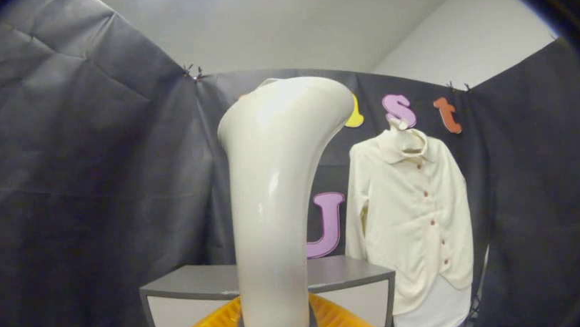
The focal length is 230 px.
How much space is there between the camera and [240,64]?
2315 millimetres

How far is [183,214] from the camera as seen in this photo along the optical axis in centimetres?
67.8

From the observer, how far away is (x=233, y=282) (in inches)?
16.25

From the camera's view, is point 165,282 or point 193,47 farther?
point 193,47

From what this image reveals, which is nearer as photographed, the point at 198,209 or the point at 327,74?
the point at 198,209

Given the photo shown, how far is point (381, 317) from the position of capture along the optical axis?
0.348 m

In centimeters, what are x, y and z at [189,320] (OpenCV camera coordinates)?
(-18.1, 31.7, 30.0)

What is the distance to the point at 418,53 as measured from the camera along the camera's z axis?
1.875 m

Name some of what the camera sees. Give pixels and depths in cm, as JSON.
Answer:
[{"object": "cream button-up shirt", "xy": [413, 221], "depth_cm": 57.1}, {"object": "cream garment steamer", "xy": [273, 214], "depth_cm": 10.1}, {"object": "grey box-like table", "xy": [346, 277], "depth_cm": 39.3}]

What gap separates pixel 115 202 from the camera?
474mm

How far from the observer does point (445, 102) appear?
1.220 meters

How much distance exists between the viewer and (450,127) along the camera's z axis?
44.97 inches

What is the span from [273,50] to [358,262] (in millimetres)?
2383

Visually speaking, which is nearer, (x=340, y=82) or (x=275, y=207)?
(x=275, y=207)

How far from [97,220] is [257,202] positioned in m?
0.547

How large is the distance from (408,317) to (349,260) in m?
0.271

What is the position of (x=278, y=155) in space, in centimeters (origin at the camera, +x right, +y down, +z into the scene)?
(-0.5, -0.4, 11.1)

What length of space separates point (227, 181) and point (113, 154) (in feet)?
1.577
